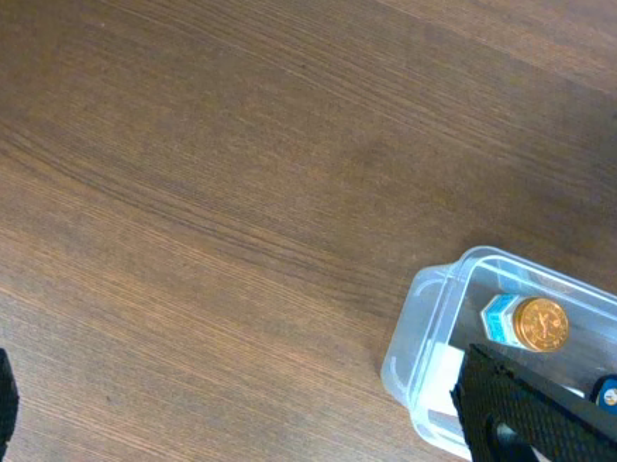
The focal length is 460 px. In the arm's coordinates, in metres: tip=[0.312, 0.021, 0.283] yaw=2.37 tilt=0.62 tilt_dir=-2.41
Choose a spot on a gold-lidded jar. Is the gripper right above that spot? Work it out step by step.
Gold-lidded jar: pixel (541, 319)
Where the gripper would land: (223, 305)
Offset right in the picture ≈ 0.238 m
Offset up in the picture ≈ -0.008 m
Picture right, in the arm's axes = (cos(yaw), sin(yaw)) = (cos(2.37), sin(2.37)) = (-0.717, 0.697)
Picture up, in the arm's axes = (-sin(yaw), cos(yaw)) = (-0.697, -0.717)
Move = offset right × picture right + offset up × picture up = 0.238 × (-0.717, 0.697) + (-0.008) × (-0.697, -0.717) = (-0.165, 0.172) m
Goal = tip + move = (0.312, 0.021) + (-0.165, 0.172) = (0.147, 0.193) m
Length of the move = √((-0.165)² + 0.172²) = 0.238 m
Lined up (within 0.02 m)? 0.238 ≥ 0.02, so no
